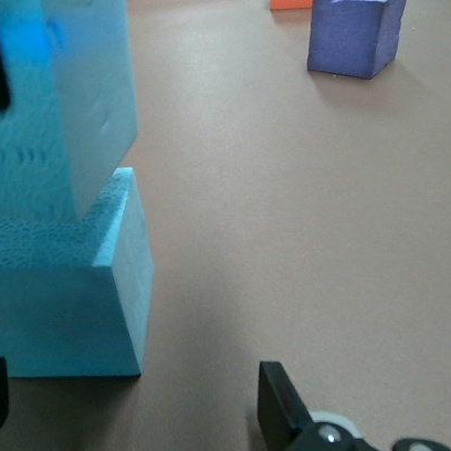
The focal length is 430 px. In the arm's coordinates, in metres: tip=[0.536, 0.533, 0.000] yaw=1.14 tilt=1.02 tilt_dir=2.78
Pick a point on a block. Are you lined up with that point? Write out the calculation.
Block: pixel (355, 29)
Where the gripper would land if lowered straight down: (137, 369)
Offset right in the image ~ 0.178 m
Offset up in the image ~ 0.277 m
Image right, in the arm's axes = (cos(yaw), sin(yaw)) = (cos(1.14), sin(1.14)) = (0.418, 0.909)
Image up, in the arm's axes = (-sin(yaw), cos(yaw)) = (-0.909, 0.418)
Move = offset right * image right + offset up * image up = 0.178 * (0.418, 0.909) + 0.277 * (-0.909, 0.418) = (-0.177, 0.278) m
Goal = tip + move = (0.536, 0.533) + (-0.177, 0.278) = (0.359, 0.811) m
Length of the move = sqrt((-0.177)**2 + 0.278**2) = 0.330 m
Lined up (within 0.02 m)? 0.330 >= 0.02, so no
